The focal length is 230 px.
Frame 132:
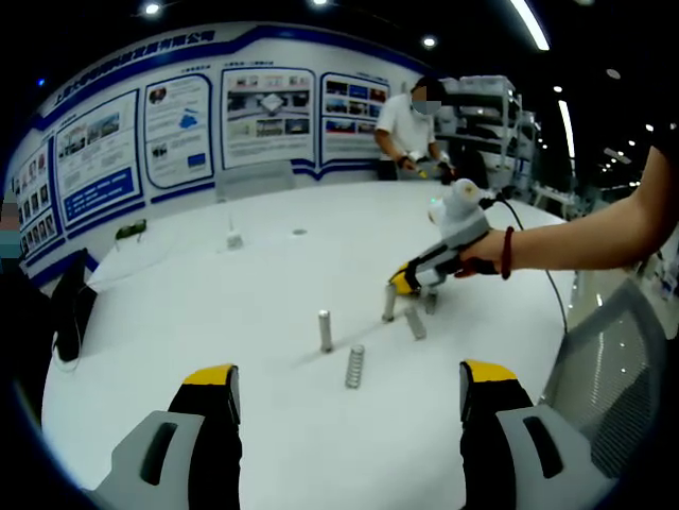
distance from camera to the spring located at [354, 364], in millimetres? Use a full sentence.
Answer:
From where the picture was taken, the spring located at [354, 364] is about 228 millimeters away.
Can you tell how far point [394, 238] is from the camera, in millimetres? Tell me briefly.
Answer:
The photo places point [394, 238] at a depth of 549 millimeters.
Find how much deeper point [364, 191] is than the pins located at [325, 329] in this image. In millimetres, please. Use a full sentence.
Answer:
Taking the pins located at [325, 329] as the reference, point [364, 191] is farther away by 833 millimeters.
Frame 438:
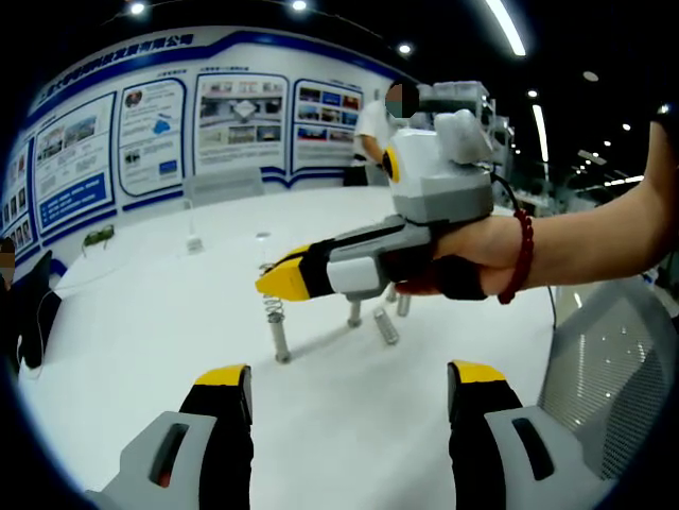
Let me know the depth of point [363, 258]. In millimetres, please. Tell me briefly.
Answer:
The z-distance from the camera to point [363, 258] is 128 millimeters.
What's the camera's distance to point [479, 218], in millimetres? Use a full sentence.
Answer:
In this image, the depth of point [479, 218] is roughly 127 millimeters.
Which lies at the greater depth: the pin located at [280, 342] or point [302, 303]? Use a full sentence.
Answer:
Given the pin located at [280, 342] and point [302, 303], the farther one from the lens is point [302, 303].
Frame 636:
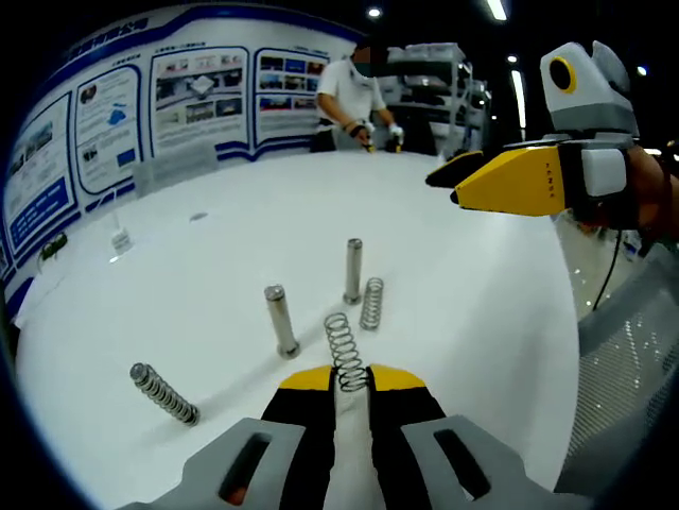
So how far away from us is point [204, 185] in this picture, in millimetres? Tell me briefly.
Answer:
Point [204, 185] has a depth from the camera of 614 millimeters.
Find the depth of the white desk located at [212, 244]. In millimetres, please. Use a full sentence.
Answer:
Measured from the camera, the white desk located at [212, 244] is 281 millimeters away.
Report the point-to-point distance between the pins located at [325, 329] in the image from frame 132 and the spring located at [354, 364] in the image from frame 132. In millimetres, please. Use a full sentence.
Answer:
The segment joining the pins located at [325, 329] in the image from frame 132 and the spring located at [354, 364] in the image from frame 132 has a length of 52 millimeters.
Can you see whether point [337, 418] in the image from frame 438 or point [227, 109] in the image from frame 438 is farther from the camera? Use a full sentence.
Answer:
Looking at point [337, 418] in the image from frame 438 and point [227, 109] in the image from frame 438, the one further back is point [227, 109] in the image from frame 438.
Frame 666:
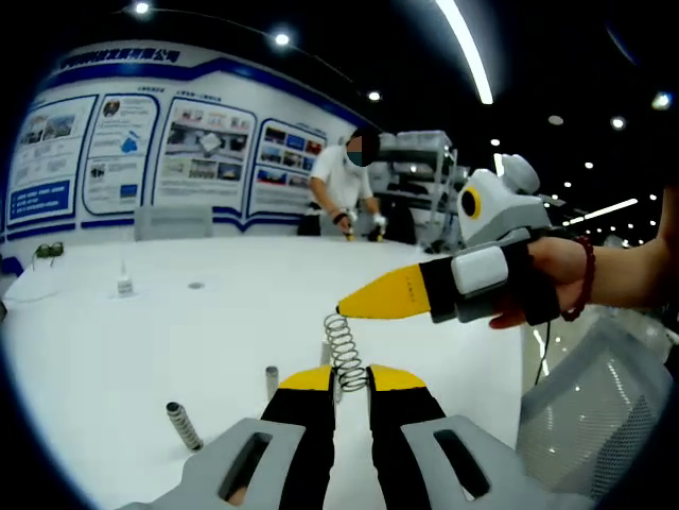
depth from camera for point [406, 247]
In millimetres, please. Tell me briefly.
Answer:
The camera is separated from point [406, 247] by 1660 millimeters.
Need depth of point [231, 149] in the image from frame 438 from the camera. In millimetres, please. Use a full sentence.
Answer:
Relative to the camera, point [231, 149] in the image from frame 438 sits at a depth of 1753 millimeters.
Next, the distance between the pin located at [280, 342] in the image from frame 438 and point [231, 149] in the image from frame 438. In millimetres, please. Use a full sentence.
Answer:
In the real scene, the pin located at [280, 342] in the image from frame 438 and point [231, 149] in the image from frame 438 are separated by 2178 millimeters, point to point.
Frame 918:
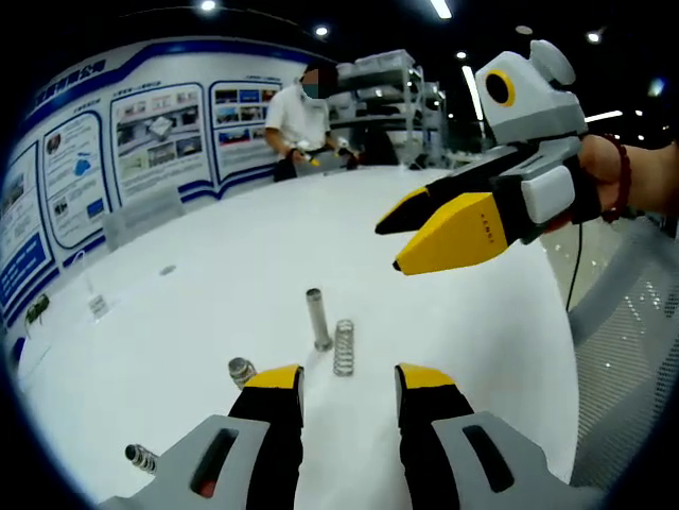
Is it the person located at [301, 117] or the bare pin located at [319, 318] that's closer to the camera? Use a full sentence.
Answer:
Out of the person located at [301, 117] and the bare pin located at [319, 318], closest to the camera is the bare pin.
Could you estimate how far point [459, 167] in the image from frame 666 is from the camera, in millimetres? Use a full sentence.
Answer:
The z-distance from the camera to point [459, 167] in the image from frame 666 is 3191 millimeters.
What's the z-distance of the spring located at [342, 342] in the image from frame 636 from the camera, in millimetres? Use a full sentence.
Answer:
The spring located at [342, 342] in the image from frame 636 sits 161 millimeters from the camera.
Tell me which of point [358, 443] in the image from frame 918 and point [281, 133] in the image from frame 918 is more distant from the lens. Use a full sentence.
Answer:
Out of point [358, 443] in the image from frame 918 and point [281, 133] in the image from frame 918, the one further from the camera is point [281, 133] in the image from frame 918.
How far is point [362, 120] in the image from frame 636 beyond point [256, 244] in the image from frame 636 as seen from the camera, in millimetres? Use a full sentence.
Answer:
Taking point [256, 244] in the image from frame 636 as the reference, point [362, 120] in the image from frame 636 is farther away by 1008 millimeters.
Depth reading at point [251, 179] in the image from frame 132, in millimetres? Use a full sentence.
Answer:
The distance from the camera to point [251, 179] in the image from frame 132 is 1039 millimeters.
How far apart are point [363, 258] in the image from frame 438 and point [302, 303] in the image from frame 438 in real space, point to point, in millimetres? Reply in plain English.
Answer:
Straight-line distance, point [363, 258] in the image from frame 438 to point [302, 303] in the image from frame 438: 192 millimeters.
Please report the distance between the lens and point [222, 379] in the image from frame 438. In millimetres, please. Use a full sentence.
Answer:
The range from the camera to point [222, 379] in the image from frame 438 is 82 millimeters.
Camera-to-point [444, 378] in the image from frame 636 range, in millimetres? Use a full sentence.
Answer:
The camera depth at point [444, 378] in the image from frame 636 is 133 millimeters.
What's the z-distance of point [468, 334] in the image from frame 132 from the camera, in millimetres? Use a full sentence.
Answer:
Point [468, 334] in the image from frame 132 appears at a camera distance of 265 millimeters.
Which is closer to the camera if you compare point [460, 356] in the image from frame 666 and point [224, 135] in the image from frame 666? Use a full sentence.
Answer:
Of point [460, 356] in the image from frame 666 and point [224, 135] in the image from frame 666, the shallower in depth is point [460, 356] in the image from frame 666.
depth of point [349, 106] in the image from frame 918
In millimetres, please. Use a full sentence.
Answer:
The camera is separated from point [349, 106] in the image from frame 918 by 2279 millimeters.
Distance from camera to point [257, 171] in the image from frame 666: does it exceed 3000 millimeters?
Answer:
Nope.
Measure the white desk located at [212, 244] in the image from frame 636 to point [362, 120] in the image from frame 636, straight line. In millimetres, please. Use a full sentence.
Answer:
The Euclidean distance from the white desk located at [212, 244] in the image from frame 636 to point [362, 120] in the image from frame 636 measures 1392 millimeters.
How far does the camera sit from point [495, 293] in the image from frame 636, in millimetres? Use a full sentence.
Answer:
By my estimate, point [495, 293] in the image from frame 636 is 208 millimeters from the camera.
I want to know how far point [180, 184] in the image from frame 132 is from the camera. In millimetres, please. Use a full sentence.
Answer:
Point [180, 184] in the image from frame 132 appears at a camera distance of 1596 millimeters.
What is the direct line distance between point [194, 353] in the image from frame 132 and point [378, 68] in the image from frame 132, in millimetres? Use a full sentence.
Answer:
Point [194, 353] in the image from frame 132 and point [378, 68] in the image from frame 132 sit about 3134 millimeters from each other.
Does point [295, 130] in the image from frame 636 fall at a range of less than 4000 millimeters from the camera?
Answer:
Yep.
